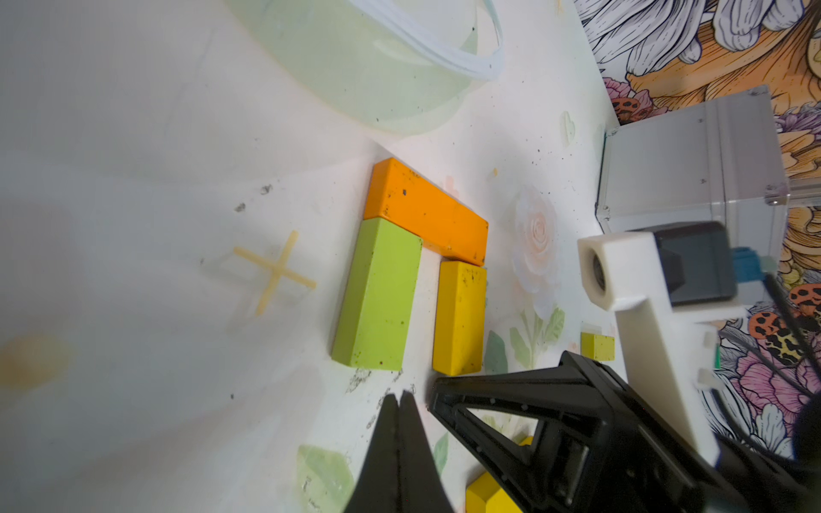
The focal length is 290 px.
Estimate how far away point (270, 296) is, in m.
0.109
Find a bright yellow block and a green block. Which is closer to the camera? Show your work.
Bright yellow block: pixel (485, 497), depth ≈ 17.6 cm
Green block: pixel (374, 317), depth ≈ 12.4 cm
Comparison: 12.4 < 17.6
Closer: green block
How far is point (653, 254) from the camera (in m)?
0.124
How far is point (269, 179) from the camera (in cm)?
11.0
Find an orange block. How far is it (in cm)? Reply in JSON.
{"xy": [406, 200], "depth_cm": 13.9}
